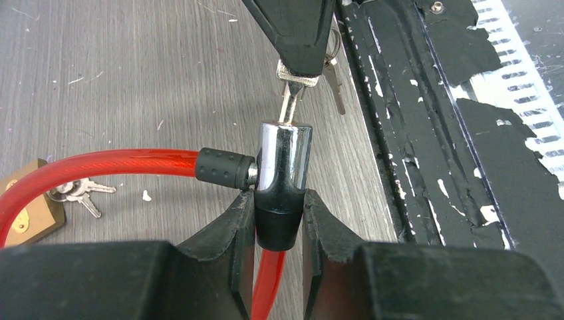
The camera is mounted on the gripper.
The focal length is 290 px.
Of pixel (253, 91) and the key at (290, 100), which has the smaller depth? The key at (290, 100)
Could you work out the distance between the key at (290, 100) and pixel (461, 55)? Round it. 0.19 meters
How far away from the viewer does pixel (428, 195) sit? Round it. 0.21 meters
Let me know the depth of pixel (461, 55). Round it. 0.23 meters
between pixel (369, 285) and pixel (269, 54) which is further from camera Pixel (269, 54)
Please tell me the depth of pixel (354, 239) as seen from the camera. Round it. 0.08 meters
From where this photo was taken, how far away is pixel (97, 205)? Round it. 0.25 meters
